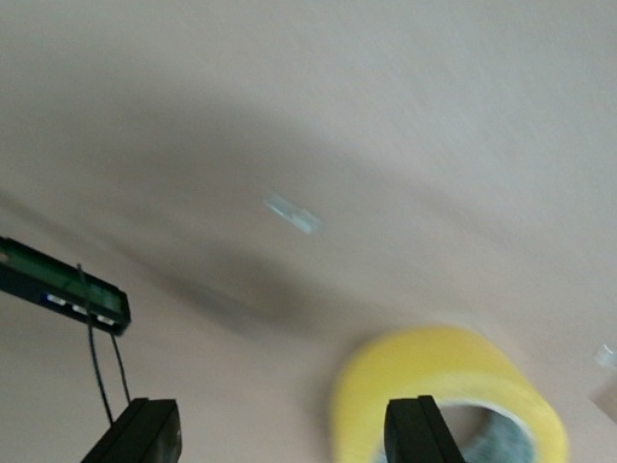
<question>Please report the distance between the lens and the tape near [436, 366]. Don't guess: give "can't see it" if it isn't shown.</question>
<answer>229 mm.</answer>
